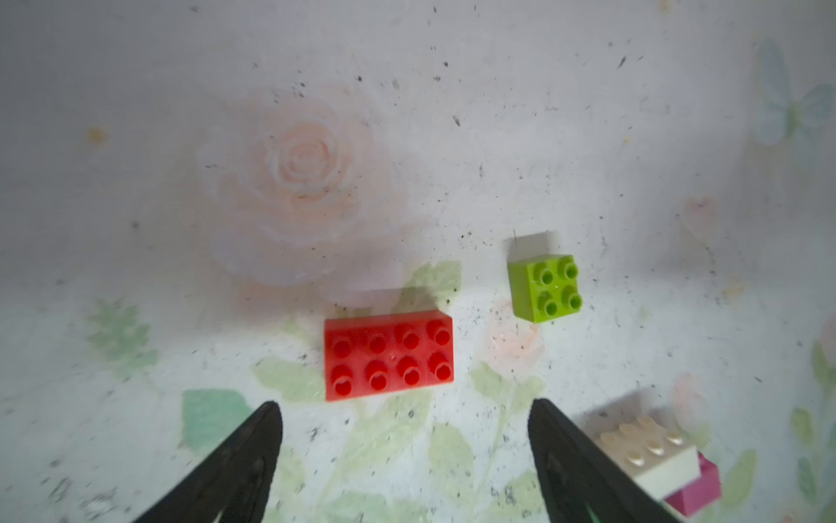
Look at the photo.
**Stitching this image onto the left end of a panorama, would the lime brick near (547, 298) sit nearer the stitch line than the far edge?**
yes

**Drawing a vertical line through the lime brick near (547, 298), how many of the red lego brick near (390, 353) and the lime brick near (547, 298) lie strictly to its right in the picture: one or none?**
none

